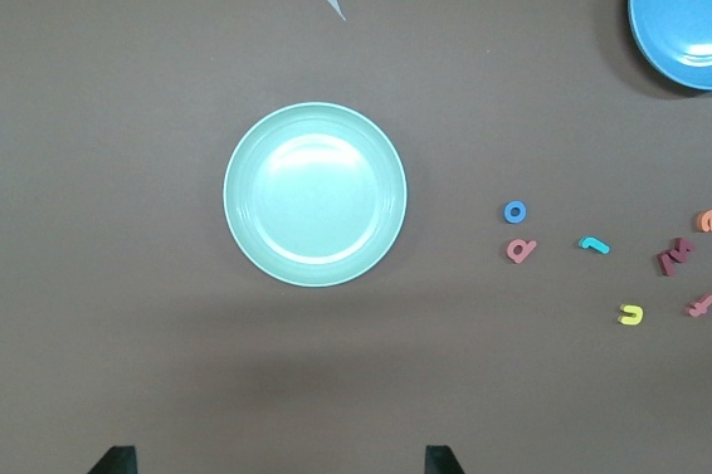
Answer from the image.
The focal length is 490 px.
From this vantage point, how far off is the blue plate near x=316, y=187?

about 54.5 centimeters

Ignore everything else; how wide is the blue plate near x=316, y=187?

about 19.6 centimeters

